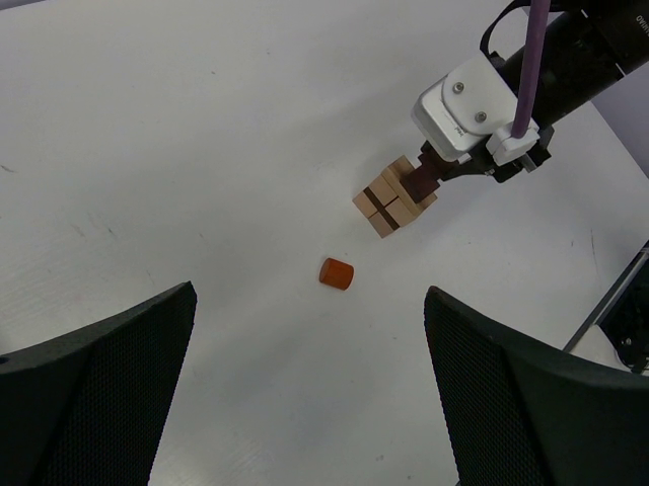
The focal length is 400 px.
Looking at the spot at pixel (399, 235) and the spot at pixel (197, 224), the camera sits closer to the spot at pixel (197, 224).
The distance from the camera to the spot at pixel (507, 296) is 0.535 m.
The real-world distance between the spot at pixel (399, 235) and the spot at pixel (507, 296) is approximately 0.177 m.
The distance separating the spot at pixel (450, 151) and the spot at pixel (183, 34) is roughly 0.402 m.
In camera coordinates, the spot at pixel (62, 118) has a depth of 0.402 m.
